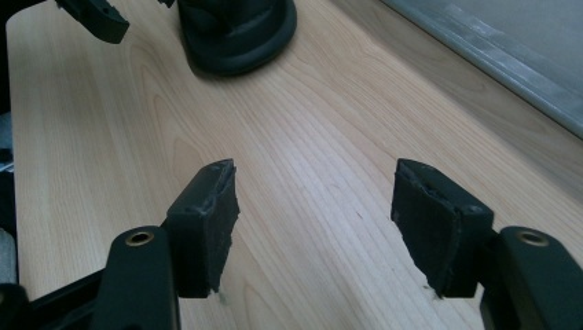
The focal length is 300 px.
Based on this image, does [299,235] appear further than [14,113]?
No

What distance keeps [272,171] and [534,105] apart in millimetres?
195

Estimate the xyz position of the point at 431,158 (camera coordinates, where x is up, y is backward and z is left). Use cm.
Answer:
(0.4, -20.3, -9.6)

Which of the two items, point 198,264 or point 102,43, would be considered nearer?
point 198,264

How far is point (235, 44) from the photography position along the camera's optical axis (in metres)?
0.27

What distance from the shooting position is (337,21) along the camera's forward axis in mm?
293

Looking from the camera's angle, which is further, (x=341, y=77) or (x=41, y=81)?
(x=41, y=81)

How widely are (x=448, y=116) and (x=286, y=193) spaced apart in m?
0.13

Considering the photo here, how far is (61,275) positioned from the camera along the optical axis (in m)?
0.19

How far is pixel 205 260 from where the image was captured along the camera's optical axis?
0.227 ft

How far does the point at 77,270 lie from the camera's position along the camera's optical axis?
19.1 cm

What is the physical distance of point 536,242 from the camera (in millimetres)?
65

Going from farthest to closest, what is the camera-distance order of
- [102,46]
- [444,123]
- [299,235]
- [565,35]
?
[102,46] → [565,35] → [444,123] → [299,235]

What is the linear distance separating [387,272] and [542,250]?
0.12 meters

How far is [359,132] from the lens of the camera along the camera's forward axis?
0.22 meters

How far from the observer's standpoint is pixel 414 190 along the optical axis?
86 mm

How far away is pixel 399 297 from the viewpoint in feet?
0.53

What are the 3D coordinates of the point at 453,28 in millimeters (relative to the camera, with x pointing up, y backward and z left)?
(120, -260, -142)

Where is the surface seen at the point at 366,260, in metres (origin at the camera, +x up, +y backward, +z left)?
(-0.056, -0.174, -0.044)

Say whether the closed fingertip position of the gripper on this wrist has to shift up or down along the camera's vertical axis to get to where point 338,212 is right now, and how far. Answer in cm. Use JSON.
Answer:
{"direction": "down", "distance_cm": 2.4}

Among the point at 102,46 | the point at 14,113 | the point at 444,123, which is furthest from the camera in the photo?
the point at 102,46

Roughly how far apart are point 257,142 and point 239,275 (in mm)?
97

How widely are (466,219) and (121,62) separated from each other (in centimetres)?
33.2

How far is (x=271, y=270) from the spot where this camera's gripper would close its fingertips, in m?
0.09

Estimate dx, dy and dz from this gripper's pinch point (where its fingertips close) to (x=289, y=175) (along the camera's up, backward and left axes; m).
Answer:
(-0.001, -0.097, 0.010)

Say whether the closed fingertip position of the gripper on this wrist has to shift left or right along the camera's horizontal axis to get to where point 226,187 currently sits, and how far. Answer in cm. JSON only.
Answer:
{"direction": "left", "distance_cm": 2.7}

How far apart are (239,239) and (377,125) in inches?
5.04
